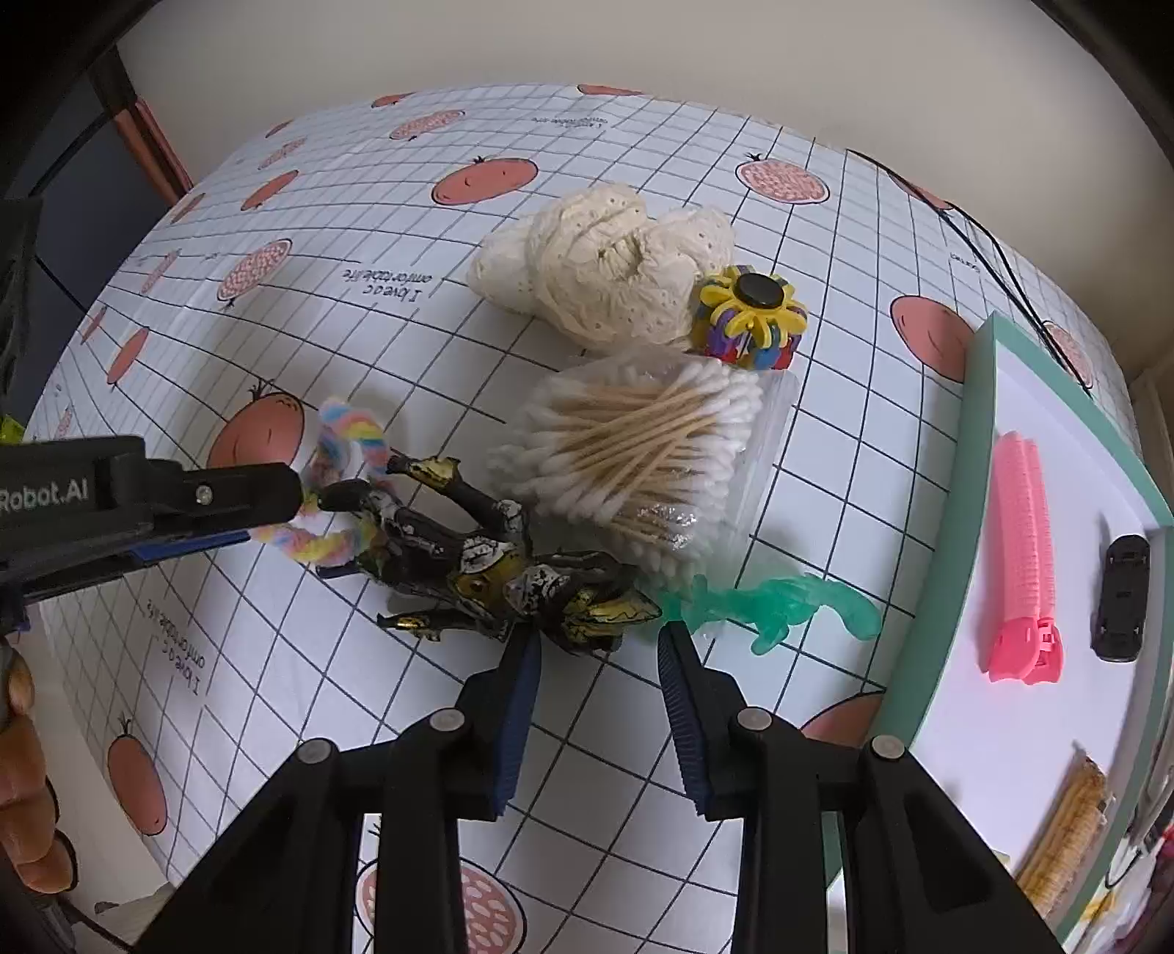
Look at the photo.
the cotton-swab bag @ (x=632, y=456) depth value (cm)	13.6
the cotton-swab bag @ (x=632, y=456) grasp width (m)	0.071
